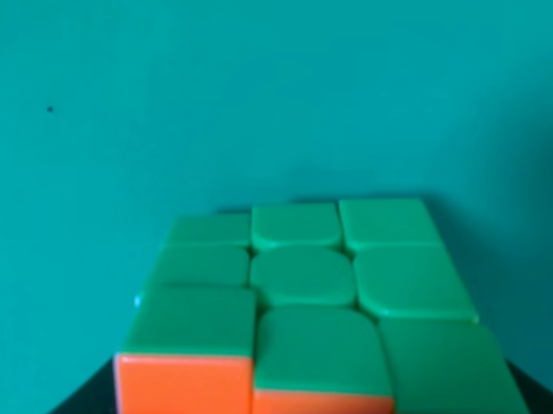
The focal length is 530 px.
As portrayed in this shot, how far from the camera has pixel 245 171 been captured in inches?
5.05

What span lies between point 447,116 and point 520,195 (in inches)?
1.11

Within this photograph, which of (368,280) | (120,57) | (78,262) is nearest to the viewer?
(368,280)

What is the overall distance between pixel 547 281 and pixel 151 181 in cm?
10.5

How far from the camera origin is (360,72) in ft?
0.391

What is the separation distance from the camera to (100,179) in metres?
0.129

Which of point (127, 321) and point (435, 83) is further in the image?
point (127, 321)

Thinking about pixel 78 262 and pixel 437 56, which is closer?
pixel 437 56

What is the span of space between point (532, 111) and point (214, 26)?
7.4 centimetres

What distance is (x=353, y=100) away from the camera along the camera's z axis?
0.122 m

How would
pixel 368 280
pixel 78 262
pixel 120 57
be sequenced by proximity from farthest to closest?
pixel 78 262, pixel 120 57, pixel 368 280

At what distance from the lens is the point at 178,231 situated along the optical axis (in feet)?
0.361

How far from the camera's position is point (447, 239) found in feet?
0.450

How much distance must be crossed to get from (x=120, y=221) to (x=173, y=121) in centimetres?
3.0

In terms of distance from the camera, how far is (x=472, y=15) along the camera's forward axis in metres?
0.115

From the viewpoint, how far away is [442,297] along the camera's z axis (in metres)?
0.089

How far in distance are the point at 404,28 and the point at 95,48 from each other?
0.217ft

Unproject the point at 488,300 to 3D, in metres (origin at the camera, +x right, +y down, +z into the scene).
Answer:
(0.057, 0.025, 0.144)

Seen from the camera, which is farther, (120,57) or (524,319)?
(524,319)

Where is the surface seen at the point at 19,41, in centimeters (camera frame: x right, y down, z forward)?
(-5.5, -3.5, 11.6)

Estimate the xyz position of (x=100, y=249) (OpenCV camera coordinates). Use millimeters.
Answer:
(-45, 11, 137)

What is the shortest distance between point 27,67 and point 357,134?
2.95 inches

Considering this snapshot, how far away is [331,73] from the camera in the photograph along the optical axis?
119mm
